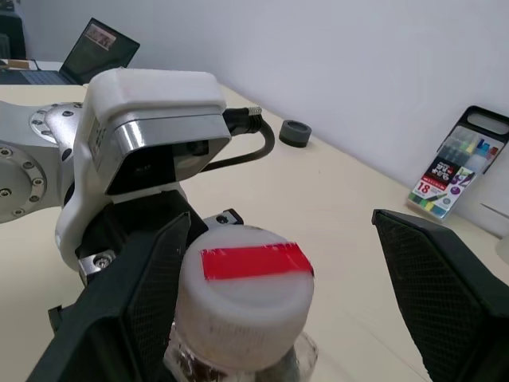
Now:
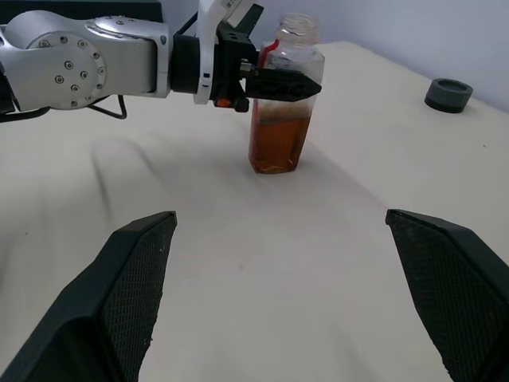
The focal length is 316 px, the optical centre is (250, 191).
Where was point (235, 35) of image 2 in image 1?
moved
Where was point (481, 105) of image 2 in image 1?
[318, 141]
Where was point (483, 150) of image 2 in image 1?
[320, 176]
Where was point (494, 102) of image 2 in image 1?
[327, 140]
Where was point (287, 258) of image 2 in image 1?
hidden
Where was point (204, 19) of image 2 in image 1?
moved
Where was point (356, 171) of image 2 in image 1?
[223, 196]
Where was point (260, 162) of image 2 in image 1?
hidden
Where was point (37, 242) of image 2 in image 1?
out of view
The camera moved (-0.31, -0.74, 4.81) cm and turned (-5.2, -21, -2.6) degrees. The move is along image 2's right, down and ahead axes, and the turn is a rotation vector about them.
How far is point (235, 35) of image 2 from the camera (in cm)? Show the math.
Match in image 1: it moved, so can't triangulate
Estimated depth ≈ 27.9 cm
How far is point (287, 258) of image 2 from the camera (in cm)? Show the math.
Match in image 1: hidden, so can't triangulate
Estimated depth ≈ 26.9 cm
